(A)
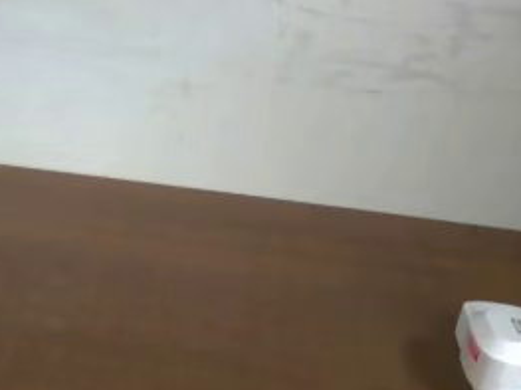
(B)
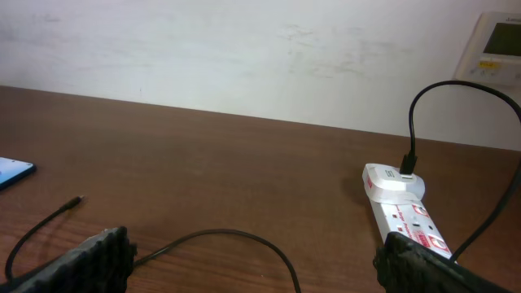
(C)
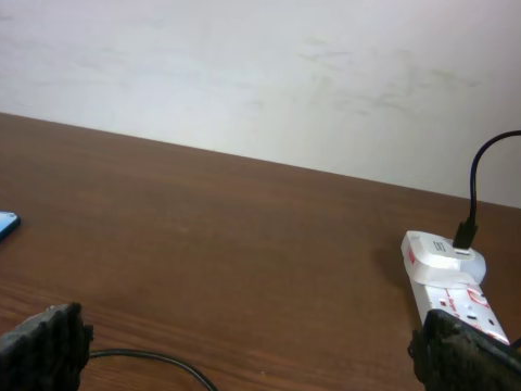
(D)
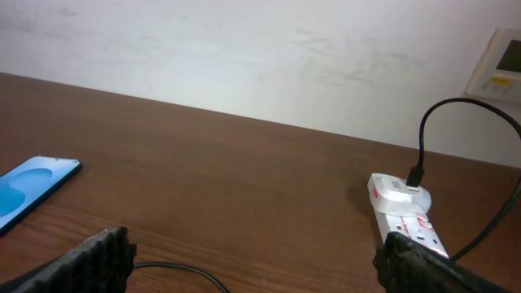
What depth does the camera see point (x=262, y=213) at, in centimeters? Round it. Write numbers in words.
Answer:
thirty-six centimetres
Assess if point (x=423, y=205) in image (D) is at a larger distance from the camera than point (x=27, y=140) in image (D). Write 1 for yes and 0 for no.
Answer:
0
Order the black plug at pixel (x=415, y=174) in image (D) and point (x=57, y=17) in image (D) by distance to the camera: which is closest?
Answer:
the black plug at pixel (x=415, y=174) in image (D)
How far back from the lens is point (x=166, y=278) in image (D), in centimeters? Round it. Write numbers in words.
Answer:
twenty-six centimetres
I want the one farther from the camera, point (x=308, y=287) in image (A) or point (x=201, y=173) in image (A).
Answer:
point (x=201, y=173) in image (A)
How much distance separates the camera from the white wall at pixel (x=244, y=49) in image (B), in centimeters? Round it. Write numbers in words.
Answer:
fifty-six centimetres
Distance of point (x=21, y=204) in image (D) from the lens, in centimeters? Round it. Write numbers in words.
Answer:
thirty-one centimetres
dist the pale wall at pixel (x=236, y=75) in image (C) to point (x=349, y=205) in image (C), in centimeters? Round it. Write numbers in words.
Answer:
twenty-eight centimetres
